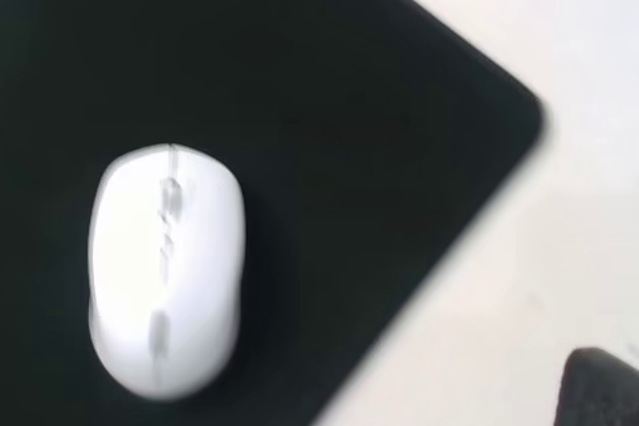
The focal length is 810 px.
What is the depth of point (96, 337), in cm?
32.8
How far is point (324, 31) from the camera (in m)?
0.360
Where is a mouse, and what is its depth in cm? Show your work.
Location: (166, 239)
Endpoints: (89, 272), (241, 272)
Apparent size = 241 − 89 = 152 px
Physical size ≈ 6.2 cm
Depth = focal length × physical size / apparent size = 810 × 6.2 / 152 = 33.0 cm
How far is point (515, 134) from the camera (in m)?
0.364
